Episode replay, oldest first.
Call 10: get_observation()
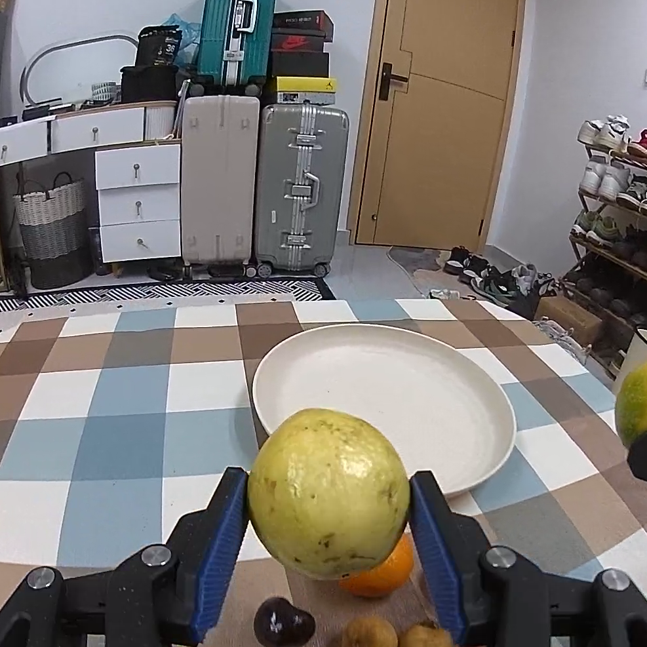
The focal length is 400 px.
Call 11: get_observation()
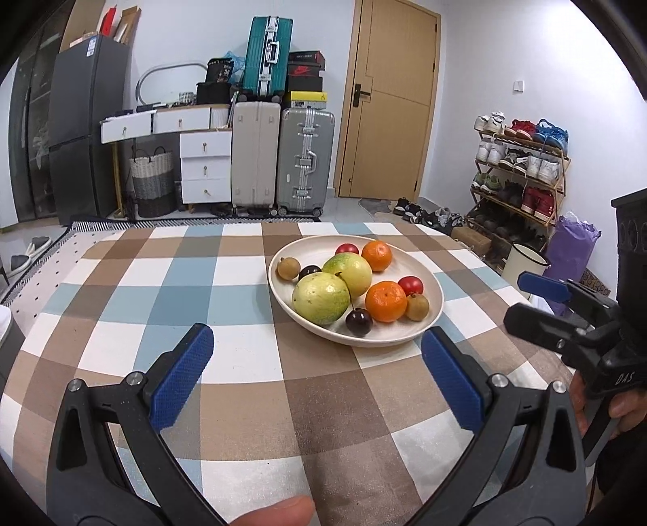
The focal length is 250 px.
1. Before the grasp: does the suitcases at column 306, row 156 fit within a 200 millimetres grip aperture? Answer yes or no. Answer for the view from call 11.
no
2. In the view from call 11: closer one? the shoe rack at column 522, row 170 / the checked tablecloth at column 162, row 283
the checked tablecloth
